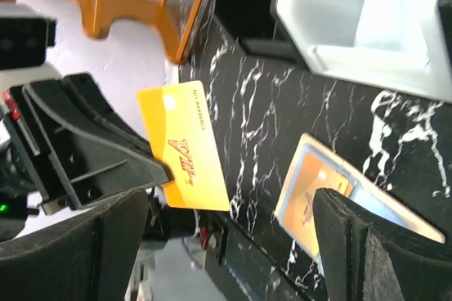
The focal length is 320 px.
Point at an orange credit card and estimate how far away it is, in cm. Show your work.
Pixel: (175, 111)
Opposite edges: (168, 85), (196, 208)
Size in the image = √((196 - 168)² + (208 - 85)²) = 126 px
Physical size ≈ 8.3 cm
Distance = focal length · physical size / size in the image = 320 · 8.3 / 126 = 21.1 cm
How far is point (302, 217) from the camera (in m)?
0.32
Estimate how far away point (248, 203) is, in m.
0.43
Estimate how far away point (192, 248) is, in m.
0.60
